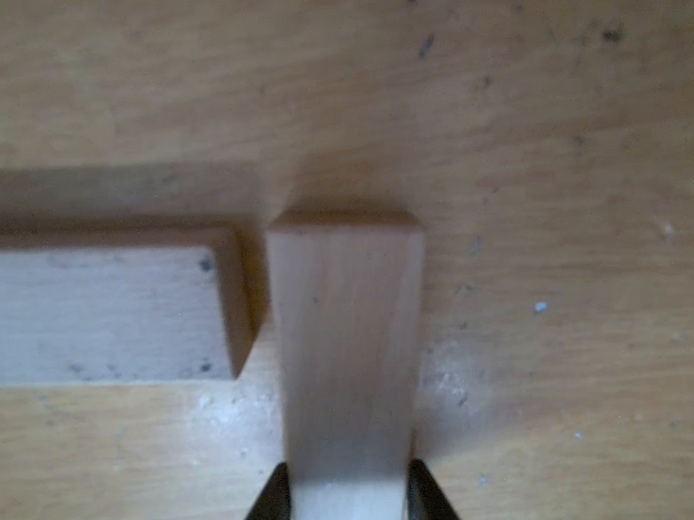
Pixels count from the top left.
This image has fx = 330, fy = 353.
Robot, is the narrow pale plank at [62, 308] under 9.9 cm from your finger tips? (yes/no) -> Yes.
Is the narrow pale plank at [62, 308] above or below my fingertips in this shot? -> Above.
